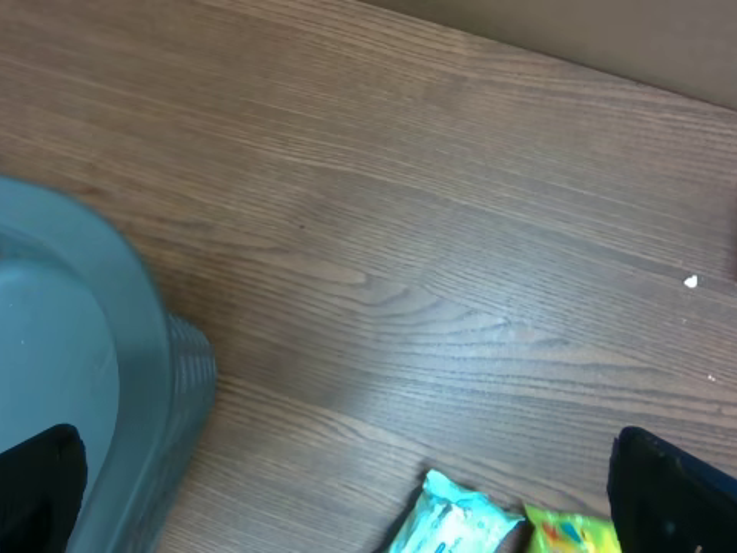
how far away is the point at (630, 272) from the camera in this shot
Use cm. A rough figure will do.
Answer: Approximately 46 cm.
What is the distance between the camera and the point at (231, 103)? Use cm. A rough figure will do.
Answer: Approximately 47 cm.
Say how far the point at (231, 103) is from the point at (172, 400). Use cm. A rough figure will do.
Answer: Approximately 37 cm.
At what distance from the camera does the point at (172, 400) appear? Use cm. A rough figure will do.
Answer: Approximately 17 cm.
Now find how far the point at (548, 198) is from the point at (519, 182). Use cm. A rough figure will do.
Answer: Approximately 3 cm.
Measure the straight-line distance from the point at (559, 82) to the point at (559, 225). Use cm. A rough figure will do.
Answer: Approximately 14 cm.
